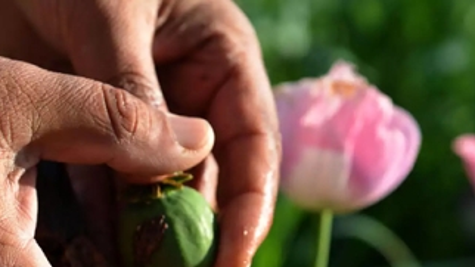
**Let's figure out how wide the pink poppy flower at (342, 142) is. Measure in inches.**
2.3in

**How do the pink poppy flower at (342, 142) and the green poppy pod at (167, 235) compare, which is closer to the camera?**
The green poppy pod

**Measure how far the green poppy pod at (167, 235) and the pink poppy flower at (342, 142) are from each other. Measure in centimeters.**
14.8cm

